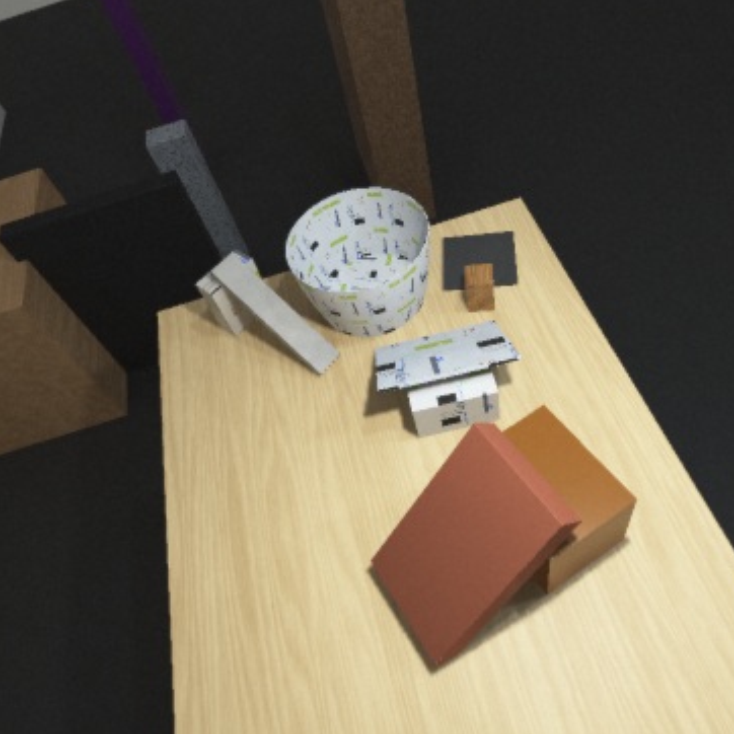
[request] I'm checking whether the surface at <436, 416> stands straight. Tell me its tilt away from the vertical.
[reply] 1 degree
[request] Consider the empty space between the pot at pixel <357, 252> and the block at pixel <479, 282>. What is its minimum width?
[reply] 50 mm
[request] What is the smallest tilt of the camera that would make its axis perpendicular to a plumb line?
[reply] 53 degrees
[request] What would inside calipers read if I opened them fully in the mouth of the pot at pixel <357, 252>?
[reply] 198 mm
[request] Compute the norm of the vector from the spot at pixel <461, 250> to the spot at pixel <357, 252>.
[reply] 162 mm
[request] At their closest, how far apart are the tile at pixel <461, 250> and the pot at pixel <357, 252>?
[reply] 25 mm
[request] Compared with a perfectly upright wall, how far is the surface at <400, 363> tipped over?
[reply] 56 degrees
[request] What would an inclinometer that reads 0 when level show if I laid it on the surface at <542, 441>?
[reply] 0 degrees
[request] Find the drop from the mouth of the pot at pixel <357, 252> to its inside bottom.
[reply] 117 mm
